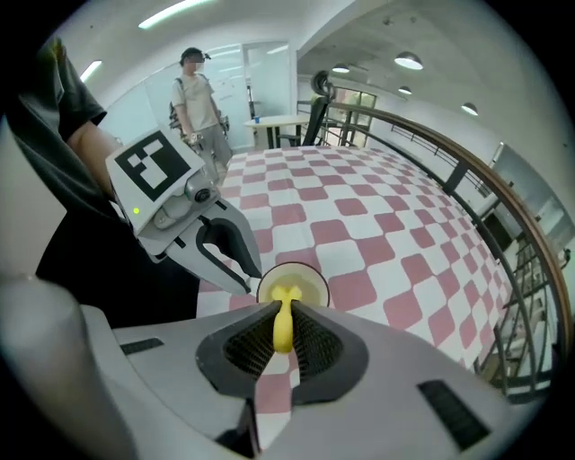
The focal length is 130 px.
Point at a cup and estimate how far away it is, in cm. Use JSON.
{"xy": [288, 273], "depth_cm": 15.7}
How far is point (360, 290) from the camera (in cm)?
21.5
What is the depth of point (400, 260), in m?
0.244
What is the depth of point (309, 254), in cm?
26.3
